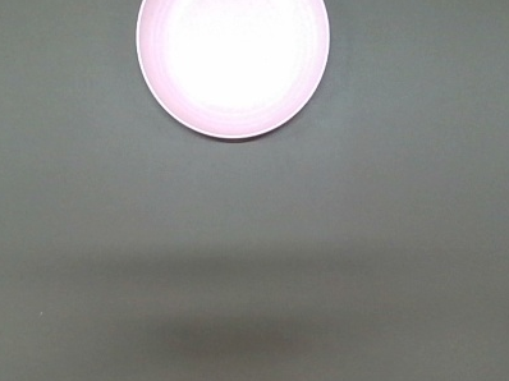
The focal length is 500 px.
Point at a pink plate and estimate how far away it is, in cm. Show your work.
Pixel: (232, 26)
Endpoints: (137, 37), (328, 37)
Apparent span = 328 - 137 = 191 px
True span: about 19.5 cm
Distance = focal length * true span / apparent span = 500 * 19.5 / 191 = 51.0 cm
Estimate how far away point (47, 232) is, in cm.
56.1
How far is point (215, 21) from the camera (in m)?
0.516
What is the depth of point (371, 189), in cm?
54.7
